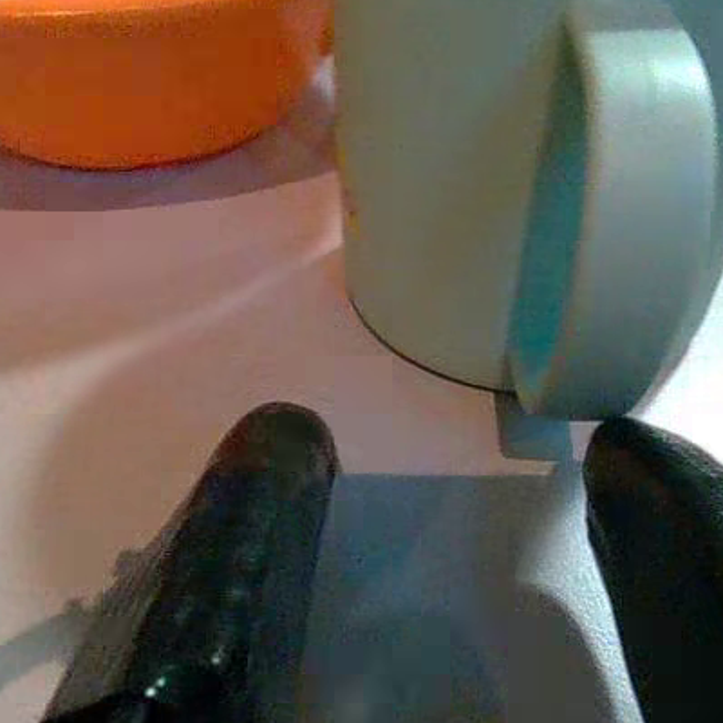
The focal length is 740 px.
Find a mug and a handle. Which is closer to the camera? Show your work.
Mug: at (523, 122), depth ≈ 10.0 cm
Handle: at (619, 244), depth ≈ 7.9 cm
Compare the depths: 7.9 < 10.0
Closer to the camera: handle
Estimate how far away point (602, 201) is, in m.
0.077
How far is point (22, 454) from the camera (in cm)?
12.2
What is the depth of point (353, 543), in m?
0.112
